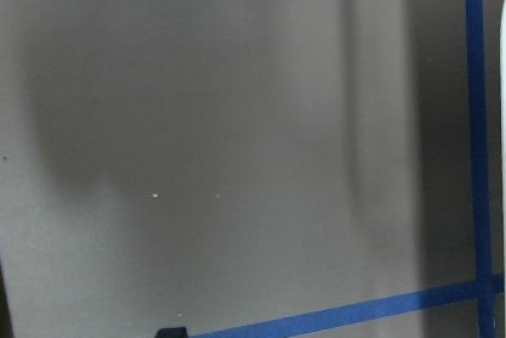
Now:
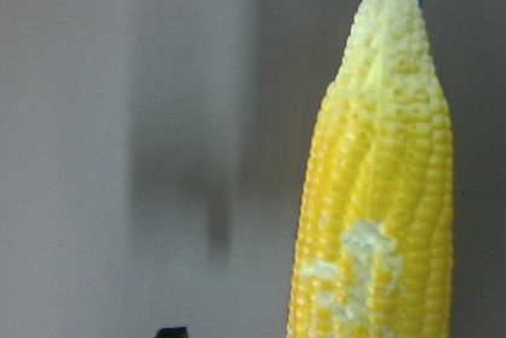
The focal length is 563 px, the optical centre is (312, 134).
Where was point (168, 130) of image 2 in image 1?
out of view
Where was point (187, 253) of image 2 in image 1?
out of view
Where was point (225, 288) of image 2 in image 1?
out of view
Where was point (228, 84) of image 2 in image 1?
out of view
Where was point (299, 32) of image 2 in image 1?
out of view
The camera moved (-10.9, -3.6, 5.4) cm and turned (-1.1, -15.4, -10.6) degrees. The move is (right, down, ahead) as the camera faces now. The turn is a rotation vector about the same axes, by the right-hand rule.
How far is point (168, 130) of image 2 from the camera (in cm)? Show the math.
Match in image 1: out of view, so can't triangulate
Depth ~ 18.3 cm
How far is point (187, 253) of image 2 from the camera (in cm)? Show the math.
Match in image 1: out of view, so can't triangulate
Depth ~ 18.9 cm
